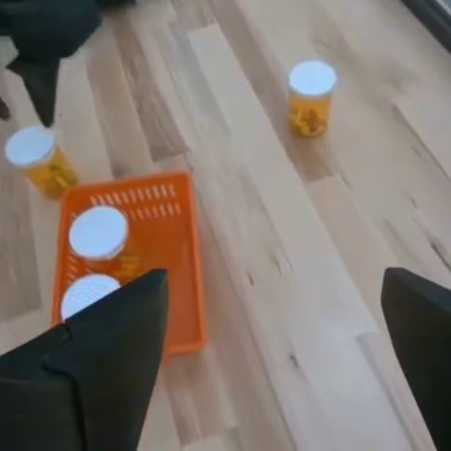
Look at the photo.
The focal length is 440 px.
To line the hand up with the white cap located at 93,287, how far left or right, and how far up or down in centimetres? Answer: left: 11.4; down: 11.0
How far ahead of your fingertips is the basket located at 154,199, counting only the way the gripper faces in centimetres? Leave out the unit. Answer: 27.8
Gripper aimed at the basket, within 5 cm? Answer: no
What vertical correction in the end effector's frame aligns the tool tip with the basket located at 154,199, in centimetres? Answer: down: 7.5
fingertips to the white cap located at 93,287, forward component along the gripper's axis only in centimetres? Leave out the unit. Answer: 18.3
